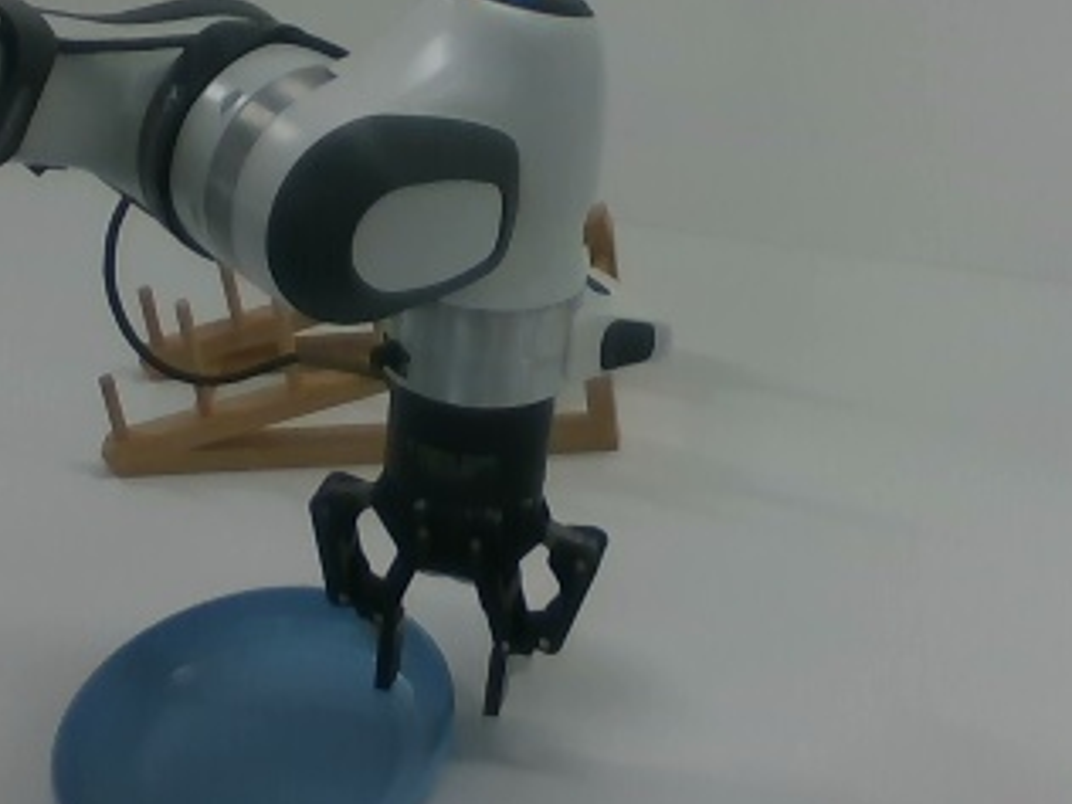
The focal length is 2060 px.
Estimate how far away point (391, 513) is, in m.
0.95
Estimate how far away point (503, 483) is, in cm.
90.7
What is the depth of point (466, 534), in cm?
94.2
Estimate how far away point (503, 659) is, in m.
0.97
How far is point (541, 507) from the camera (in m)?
0.94
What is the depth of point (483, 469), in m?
0.90
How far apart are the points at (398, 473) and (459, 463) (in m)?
0.03
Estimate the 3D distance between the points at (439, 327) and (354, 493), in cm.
12.6
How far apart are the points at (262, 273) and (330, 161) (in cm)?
5.5
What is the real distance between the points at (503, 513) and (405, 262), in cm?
18.2
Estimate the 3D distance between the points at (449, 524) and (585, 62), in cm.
23.3
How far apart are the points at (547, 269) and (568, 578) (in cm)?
15.7
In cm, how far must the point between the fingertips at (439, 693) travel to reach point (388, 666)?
2.9
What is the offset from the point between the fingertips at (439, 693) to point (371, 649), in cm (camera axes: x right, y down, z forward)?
-3.2, -2.3, -0.8
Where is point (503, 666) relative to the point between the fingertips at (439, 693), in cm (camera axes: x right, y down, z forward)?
3.1, -1.7, -2.5
